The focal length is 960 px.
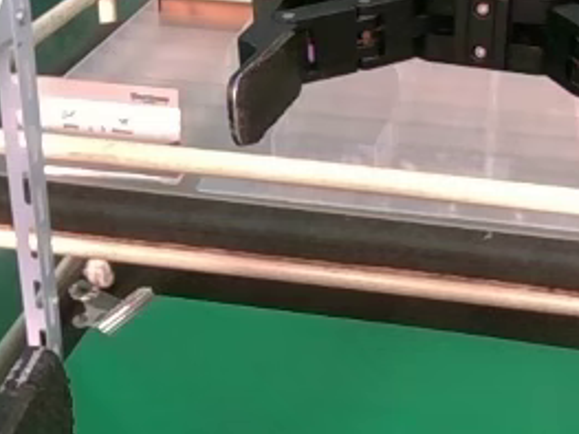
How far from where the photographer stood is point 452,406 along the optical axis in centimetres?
71.4

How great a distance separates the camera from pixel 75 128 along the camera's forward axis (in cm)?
113.8

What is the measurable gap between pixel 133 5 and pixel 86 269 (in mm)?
640

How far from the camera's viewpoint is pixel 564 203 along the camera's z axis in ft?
3.160

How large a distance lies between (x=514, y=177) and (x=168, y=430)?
552 mm

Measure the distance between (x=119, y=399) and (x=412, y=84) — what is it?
757mm

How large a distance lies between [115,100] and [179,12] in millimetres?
488

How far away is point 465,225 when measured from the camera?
1035 millimetres

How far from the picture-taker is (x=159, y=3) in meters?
1.606

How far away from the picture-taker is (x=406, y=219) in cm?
105.0

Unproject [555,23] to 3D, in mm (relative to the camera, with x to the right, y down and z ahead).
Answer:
(85, -61, 309)

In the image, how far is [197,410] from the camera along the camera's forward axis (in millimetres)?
701

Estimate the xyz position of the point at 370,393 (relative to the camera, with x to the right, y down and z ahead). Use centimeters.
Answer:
(6.3, 13.6, 72.6)

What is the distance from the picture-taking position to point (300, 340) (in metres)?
0.786

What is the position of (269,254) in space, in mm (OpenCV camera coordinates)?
(-21, 44, 1079)

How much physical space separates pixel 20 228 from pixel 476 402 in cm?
37.7

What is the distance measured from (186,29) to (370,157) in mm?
507

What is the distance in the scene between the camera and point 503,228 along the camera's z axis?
102.8cm
